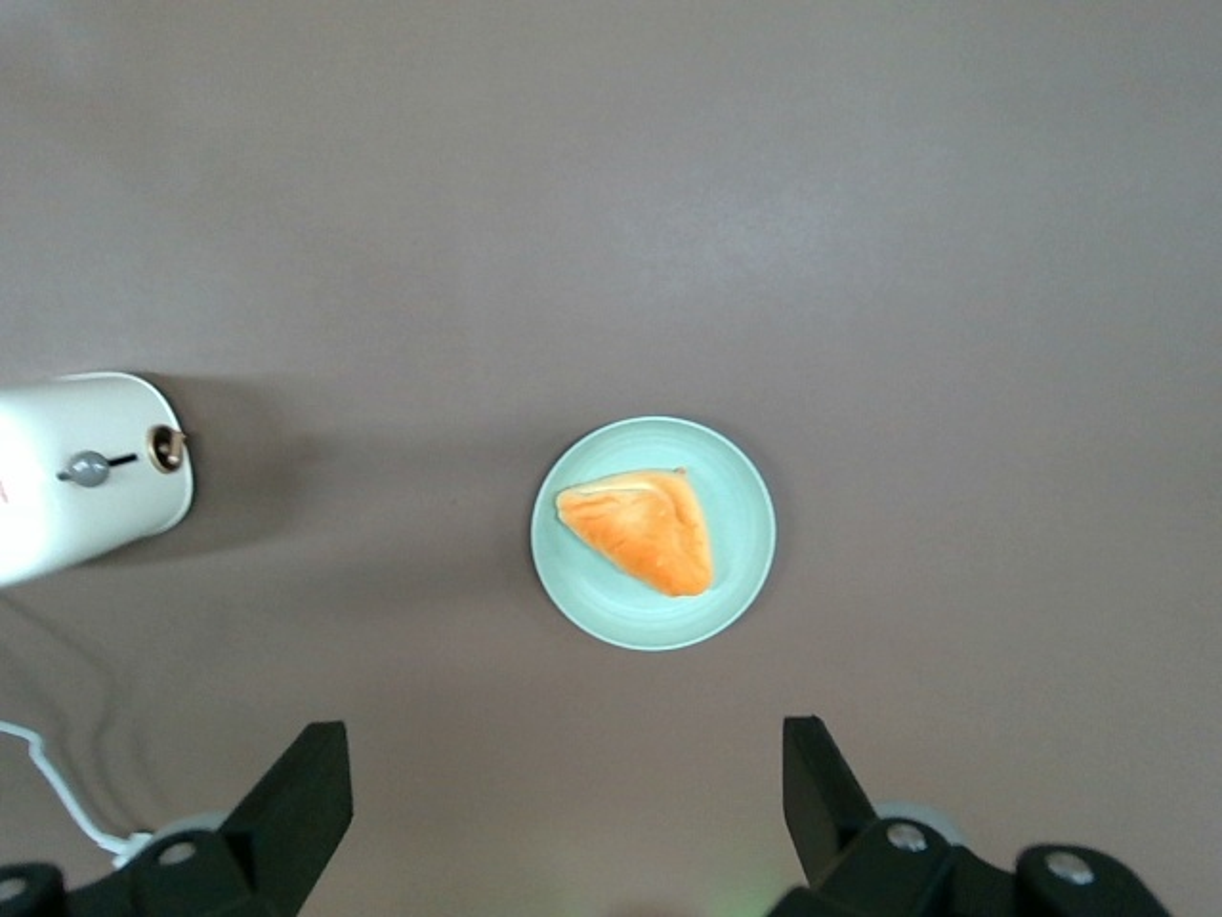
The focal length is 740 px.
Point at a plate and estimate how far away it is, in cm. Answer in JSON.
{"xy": [737, 530], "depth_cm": 61.7}
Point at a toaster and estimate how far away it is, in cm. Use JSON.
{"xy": [86, 474], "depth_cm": 47.2}
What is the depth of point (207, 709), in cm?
66.0
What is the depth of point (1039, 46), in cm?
55.6
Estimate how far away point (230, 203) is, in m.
0.58
